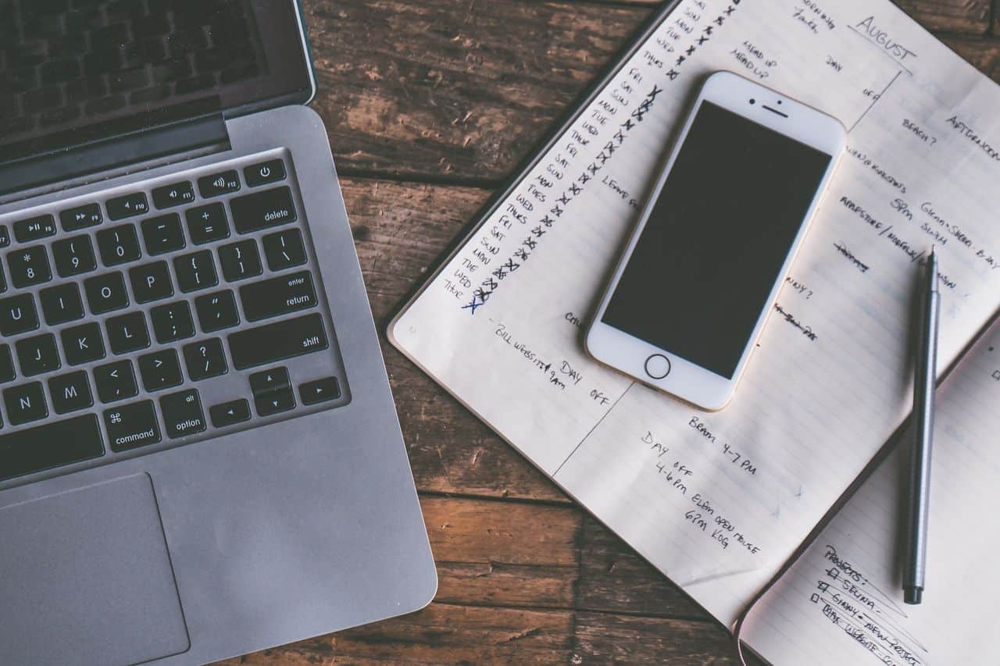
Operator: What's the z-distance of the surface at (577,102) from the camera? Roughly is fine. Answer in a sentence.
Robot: The surface at (577,102) appears at a camera distance of 458 mm.
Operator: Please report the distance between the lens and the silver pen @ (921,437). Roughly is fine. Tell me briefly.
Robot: The silver pen @ (921,437) sits 430 mm from the camera.
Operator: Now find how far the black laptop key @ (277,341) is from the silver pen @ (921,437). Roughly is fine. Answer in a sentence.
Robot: Measured in 3D, the distance from the silver pen @ (921,437) to the black laptop key @ (277,341) is 278 mm.
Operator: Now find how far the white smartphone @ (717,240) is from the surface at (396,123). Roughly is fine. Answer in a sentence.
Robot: The real-world distance between the surface at (396,123) and the white smartphone @ (717,240) is approximately 155 mm.
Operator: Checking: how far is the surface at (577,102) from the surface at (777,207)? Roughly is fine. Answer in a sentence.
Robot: The Euclidean distance from the surface at (577,102) to the surface at (777,207) measures 102 mm.
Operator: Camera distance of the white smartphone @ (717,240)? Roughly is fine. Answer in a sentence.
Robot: The photo places the white smartphone @ (717,240) at a depth of 444 mm.
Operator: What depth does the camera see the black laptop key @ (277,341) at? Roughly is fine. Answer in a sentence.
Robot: The camera sees the black laptop key @ (277,341) at a depth of 417 mm.
